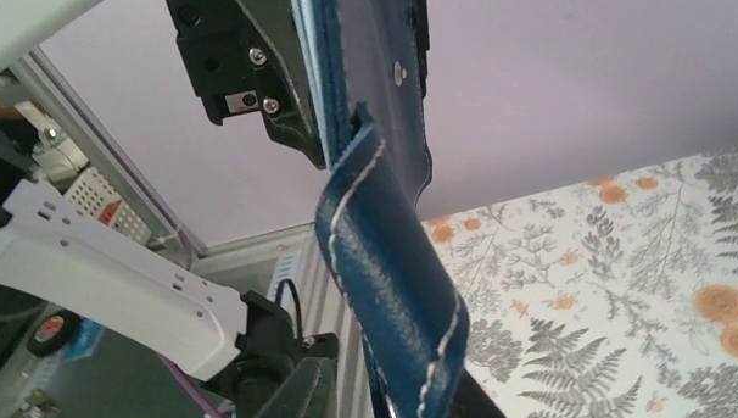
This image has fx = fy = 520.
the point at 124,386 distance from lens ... 66.9 cm.
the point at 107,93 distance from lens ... 66.5 cm.
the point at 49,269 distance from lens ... 35.3 cm.
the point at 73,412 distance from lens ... 67.1 cm.
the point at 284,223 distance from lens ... 78.4 cm.
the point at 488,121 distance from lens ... 62.7 cm.
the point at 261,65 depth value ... 20.3 cm.
